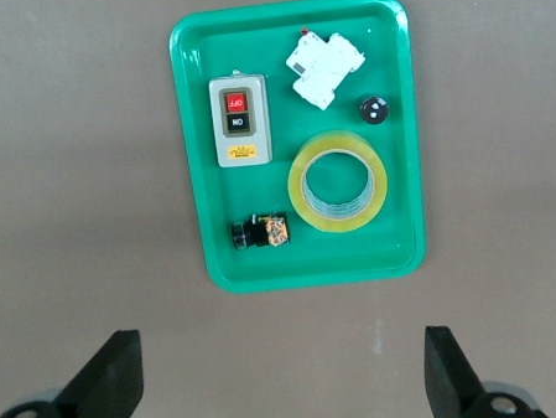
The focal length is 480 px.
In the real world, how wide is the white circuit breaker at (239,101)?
2.3 inches

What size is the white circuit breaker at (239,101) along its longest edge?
4.0 inches

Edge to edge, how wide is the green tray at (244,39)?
10.4 inches

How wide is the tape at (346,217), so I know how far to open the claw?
4.4 inches

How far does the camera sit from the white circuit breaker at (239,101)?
20.3 inches

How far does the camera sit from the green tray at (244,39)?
21.7 inches

